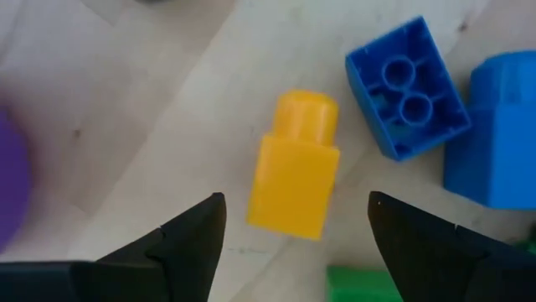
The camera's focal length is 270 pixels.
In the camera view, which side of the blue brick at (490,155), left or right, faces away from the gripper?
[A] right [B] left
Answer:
A
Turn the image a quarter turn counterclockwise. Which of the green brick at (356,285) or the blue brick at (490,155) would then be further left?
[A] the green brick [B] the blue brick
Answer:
B
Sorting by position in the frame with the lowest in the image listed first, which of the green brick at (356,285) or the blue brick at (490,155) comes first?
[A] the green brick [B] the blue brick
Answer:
A
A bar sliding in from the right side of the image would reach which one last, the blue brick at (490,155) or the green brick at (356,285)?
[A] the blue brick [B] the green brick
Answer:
B
